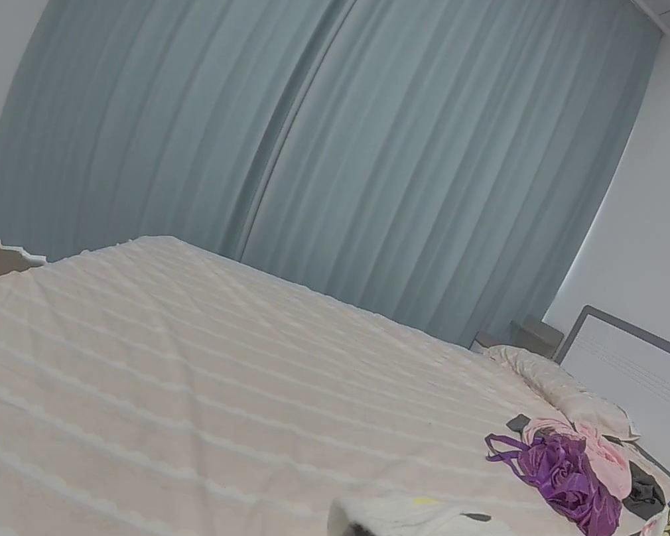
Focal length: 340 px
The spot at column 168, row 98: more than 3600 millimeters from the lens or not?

No.

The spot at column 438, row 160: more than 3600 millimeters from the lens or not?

No.

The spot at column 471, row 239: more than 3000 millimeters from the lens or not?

No.

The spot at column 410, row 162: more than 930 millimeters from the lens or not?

Yes.

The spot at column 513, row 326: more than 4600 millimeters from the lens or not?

No.

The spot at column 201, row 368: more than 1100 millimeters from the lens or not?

No.

